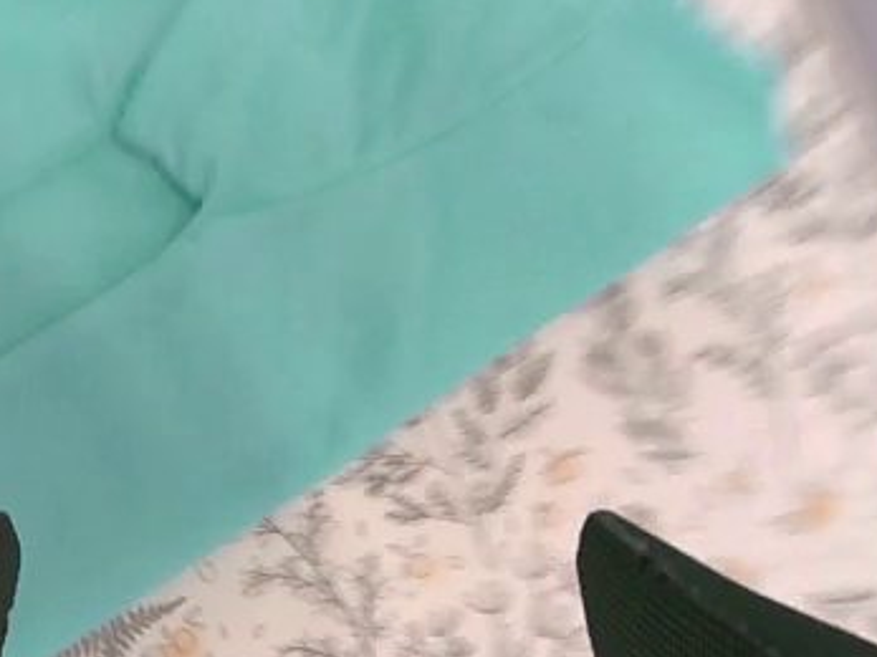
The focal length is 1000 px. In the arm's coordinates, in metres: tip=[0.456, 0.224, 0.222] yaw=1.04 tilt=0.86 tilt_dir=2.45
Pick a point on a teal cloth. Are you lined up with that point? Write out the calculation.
Teal cloth: pixel (127, 185)
Spot straight below the gripper: (196, 444)
Error right in the image ≈ -0.024 m
Error up in the image ≈ 0.093 m
Image right, in the arm's axes = (cos(yaw), sin(yaw)) = (cos(1.04), sin(1.04)) = (0.506, 0.862)
Image up, in the arm's axes = (-sin(yaw), cos(yaw)) = (-0.862, 0.506)
Move = error right * image right + error up * image up = -0.024 * (0.506, 0.862) + 0.093 * (-0.862, 0.506) = (-0.092, 0.026) m
Goal = tip + move = (0.456, 0.224) + (-0.092, 0.026) = (0.364, 0.250) m
Distance to move = sqrt((-0.092)^2 + 0.026^2) = 0.096 m
Lined up (within 0.02 m)? 0.096 >= 0.02, so no
